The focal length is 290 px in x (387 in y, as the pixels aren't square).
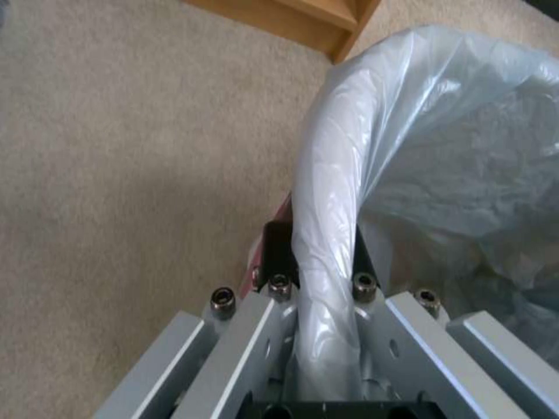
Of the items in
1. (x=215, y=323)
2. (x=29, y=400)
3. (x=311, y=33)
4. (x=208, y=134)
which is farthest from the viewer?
(x=311, y=33)

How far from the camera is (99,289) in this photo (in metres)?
0.283

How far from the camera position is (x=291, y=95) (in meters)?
0.422

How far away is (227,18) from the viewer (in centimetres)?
40.7

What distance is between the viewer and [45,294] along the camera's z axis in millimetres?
266

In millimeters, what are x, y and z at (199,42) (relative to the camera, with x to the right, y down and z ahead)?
(-110, -170, 383)

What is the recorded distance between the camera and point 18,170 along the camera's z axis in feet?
0.912

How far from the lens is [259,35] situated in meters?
0.423

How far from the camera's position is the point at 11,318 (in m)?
0.253

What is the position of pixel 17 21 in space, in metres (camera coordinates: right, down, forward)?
(-0.285, -0.153, 0.305)

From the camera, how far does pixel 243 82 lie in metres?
0.396

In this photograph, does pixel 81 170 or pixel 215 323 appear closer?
pixel 215 323

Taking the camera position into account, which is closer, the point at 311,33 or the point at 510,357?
the point at 510,357

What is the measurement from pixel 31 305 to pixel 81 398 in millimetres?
80

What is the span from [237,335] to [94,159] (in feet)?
1.002

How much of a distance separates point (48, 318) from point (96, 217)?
0.268ft

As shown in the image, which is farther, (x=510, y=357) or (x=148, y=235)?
(x=148, y=235)

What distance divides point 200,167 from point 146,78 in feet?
0.346

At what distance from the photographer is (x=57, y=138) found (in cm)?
29.6

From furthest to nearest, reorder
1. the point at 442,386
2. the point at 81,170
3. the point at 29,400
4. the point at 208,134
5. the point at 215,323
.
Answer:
the point at 208,134
the point at 81,170
the point at 29,400
the point at 215,323
the point at 442,386

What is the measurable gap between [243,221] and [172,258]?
8.9 centimetres

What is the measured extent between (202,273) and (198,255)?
1.6 centimetres

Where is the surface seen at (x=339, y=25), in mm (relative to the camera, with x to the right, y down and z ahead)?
(83, -195, 400)
